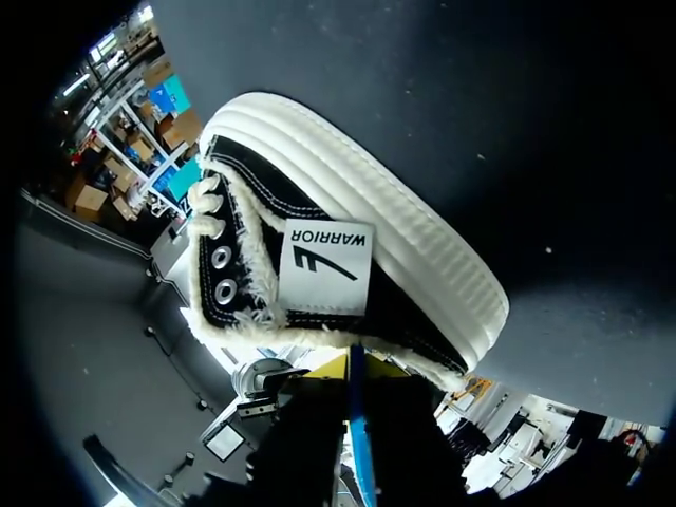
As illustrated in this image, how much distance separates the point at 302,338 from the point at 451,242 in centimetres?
7.3

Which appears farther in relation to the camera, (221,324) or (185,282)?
(185,282)

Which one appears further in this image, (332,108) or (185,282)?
(185,282)

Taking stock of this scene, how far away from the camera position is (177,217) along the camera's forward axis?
8.274 ft

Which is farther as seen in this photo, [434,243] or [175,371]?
[175,371]

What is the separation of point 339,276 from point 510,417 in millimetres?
1994

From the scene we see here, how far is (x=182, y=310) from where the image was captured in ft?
8.23

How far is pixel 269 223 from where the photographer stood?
0.10 meters

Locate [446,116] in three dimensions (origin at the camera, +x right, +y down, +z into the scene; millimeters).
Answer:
(27, -44, 48)

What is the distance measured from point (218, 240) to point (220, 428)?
5.585 feet

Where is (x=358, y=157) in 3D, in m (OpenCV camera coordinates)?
(0.003, -0.048, 0.088)

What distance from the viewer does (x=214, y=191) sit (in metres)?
0.10

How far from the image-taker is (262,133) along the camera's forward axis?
0.09m

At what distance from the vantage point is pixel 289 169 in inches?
3.56

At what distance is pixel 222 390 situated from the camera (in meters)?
2.41

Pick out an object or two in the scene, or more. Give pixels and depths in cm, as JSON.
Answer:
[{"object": "insole", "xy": [356, 443], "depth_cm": 7.6}, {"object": "shoe", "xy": [348, 285], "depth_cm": 8.6}]

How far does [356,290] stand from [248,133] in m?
0.10

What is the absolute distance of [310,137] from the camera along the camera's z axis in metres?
0.09
